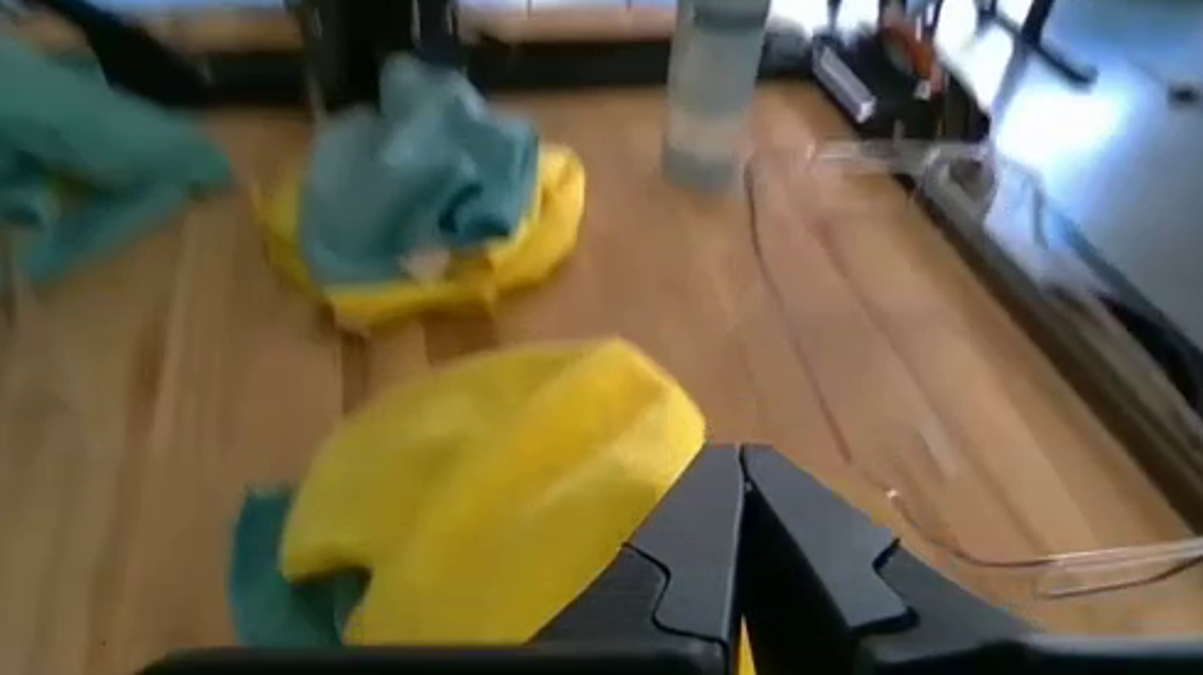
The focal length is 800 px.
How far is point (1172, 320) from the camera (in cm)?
203.4
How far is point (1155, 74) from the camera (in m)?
3.191
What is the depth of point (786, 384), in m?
0.457
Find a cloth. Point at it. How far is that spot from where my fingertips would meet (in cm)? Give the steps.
Where the fingertips would meet: pixel (742, 482), depth ~ 10.9 cm
Cloth: pixel (13, 148), depth ~ 40.4 cm
Forward = object depth - fingertip depth = 40.4 - 10.9 = 29.5 cm
Right of the fingertips ~ -34.4 cm
Down from the fingertips ~ -12.0 cm
Straight-line distance = sqrt(forward**2 + right**2 + down**2) = sqrt(29.5**2 + (-34.4)**2 + (-12.0)**2) = 46.9 cm
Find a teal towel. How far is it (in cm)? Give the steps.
Pixel: (418, 190)
Edge pixels: (308, 170), (536, 170)
Span in the image = 536 - 308 = 228 px
True span ~ 13.6 cm
Depth = focal length * true span / span in the image = 800 * 13.6 / 228 = 47.7 cm
